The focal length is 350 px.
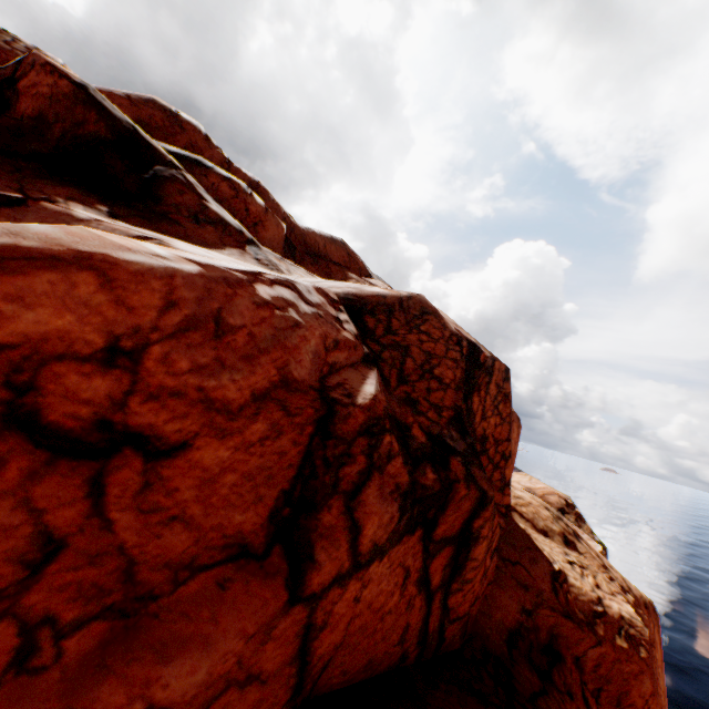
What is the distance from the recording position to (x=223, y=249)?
1113 cm

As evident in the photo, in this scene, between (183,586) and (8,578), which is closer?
(8,578)

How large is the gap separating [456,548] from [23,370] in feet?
25.6

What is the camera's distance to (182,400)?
14.1ft

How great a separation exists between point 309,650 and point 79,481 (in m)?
3.83

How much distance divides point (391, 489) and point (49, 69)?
1546 cm

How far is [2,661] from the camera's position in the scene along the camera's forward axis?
133 inches

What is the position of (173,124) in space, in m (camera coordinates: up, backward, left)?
(11.28, -17.39, 8.89)

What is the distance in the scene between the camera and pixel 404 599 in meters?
6.60

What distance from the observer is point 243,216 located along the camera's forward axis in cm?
1677

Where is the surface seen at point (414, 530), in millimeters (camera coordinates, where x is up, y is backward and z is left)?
(-3249, -6559, -1117)

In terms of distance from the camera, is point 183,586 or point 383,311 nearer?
point 183,586

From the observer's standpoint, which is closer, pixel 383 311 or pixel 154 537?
pixel 154 537

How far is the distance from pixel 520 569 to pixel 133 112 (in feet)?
80.0

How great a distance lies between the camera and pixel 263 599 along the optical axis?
15.2ft

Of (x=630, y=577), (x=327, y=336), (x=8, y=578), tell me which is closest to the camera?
(x=8, y=578)

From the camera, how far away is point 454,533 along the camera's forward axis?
24.0 feet

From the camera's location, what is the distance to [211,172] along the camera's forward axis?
1544cm

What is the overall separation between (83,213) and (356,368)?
24.7 ft

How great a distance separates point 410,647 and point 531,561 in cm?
628

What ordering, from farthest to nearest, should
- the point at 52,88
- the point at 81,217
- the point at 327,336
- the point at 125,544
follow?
1. the point at 52,88
2. the point at 81,217
3. the point at 327,336
4. the point at 125,544

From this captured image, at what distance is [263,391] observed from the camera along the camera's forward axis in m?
5.25

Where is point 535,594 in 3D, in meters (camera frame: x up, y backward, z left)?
(-7.05, -10.41, -5.32)
